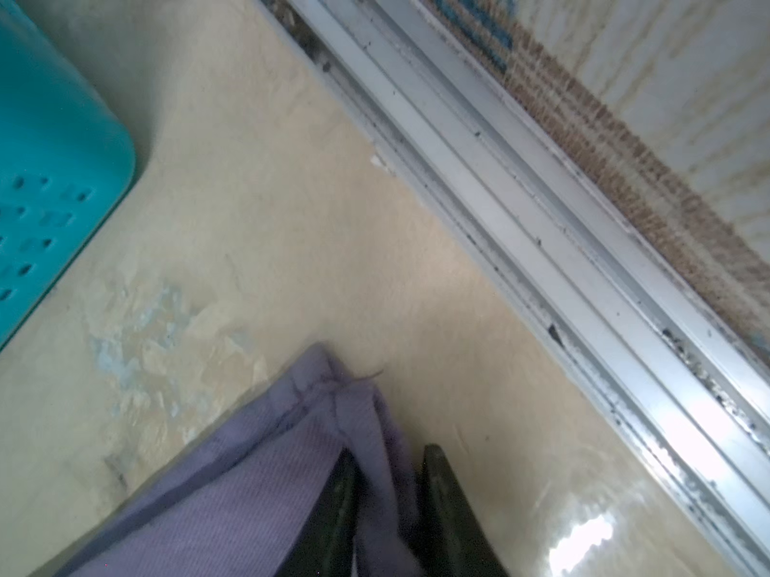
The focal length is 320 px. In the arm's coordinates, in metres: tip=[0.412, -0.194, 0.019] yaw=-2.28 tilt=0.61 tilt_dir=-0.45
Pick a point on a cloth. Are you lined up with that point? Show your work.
Cloth: at (219, 520)
Where the gripper would land if it went straight down: (393, 471)
Offset right in the image: about -0.053 m
Offset up in the image: about -0.015 m
Image right, in the arm's axes = (cos(yaw), sin(yaw)) = (cos(-2.28), sin(-2.28)) = (-0.651, -0.759)
Image up, in the arm's axes = (-sin(yaw), cos(yaw)) = (0.759, -0.651)
Move = offset right * image right + offset up * image up = -0.053 * (-0.651, -0.759) + (-0.015) * (0.759, -0.651) = (0.023, 0.050) m
Target = tip + move = (0.412, -0.194) + (0.023, 0.050) = (0.435, -0.144) m
Length of the move = sqrt(0.023^2 + 0.050^2) = 0.055 m
Lined up (within 0.02 m)? 0.055 >= 0.02, so no
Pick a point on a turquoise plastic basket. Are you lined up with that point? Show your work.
Turquoise plastic basket: at (32, 145)
Where the gripper would land if it went straight down: (393, 471)
Offset right in the image: about -0.090 m
Offset up in the image: about 0.082 m
Image right, in the arm's axes = (cos(yaw), sin(yaw)) = (cos(-2.28), sin(-2.28)) = (-0.651, -0.759)
Image up, in the arm's axes = (-sin(yaw), cos(yaw)) = (0.759, -0.651)
Move = offset right * image right + offset up * image up = -0.090 * (-0.651, -0.759) + 0.082 * (0.759, -0.651) = (0.121, 0.015) m
Target = tip + move = (0.412, -0.194) + (0.121, 0.015) = (0.533, -0.179) m
Length of the move = sqrt(0.121^2 + 0.015^2) = 0.122 m
Lined up (within 0.02 m)? 0.122 >= 0.02, so no
